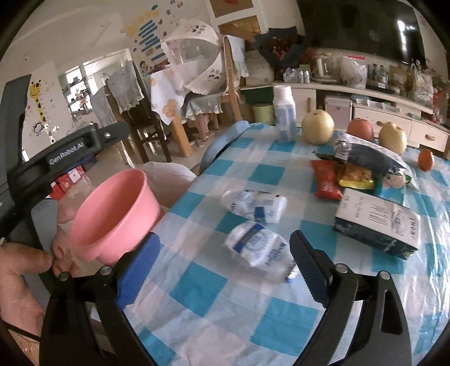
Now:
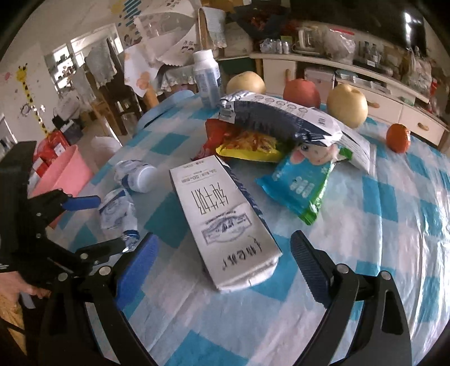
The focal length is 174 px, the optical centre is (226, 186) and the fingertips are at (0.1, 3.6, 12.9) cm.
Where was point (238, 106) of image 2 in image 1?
[354, 147]
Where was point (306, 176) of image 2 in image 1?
[394, 197]
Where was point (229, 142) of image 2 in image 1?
[343, 175]
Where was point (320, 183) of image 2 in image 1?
[401, 200]
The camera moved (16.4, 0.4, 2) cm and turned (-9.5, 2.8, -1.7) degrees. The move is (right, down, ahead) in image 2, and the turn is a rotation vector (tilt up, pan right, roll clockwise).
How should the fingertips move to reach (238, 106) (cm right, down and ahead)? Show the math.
Same point in image 1: (354, 147)
Lens distortion: too large to triangulate
Depth by eye ≈ 17.3 cm
Right of the camera ≈ 1.4 cm
Down from the camera ≈ -8.6 cm
From the fingertips = (right, down, depth) - fingertips = (1.4, -8.6, 17.3) - (0.1, 3.6, 12.9) = (1.3, -12.2, 4.4) cm
Between the fingers? no
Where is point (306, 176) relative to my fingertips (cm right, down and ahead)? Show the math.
Same point in image 1: (394, 197)
Lens distortion: too large to triangulate
Depth by eye ≈ 15.8 cm
Right of the camera ≈ 7.9 cm
Down from the camera ≈ -1.0 cm
From the fingertips = (right, down, depth) - fingertips = (7.9, -1.0, 15.8) - (0.1, 3.6, 12.9) = (7.8, -4.6, 2.9) cm
Between the fingers? no
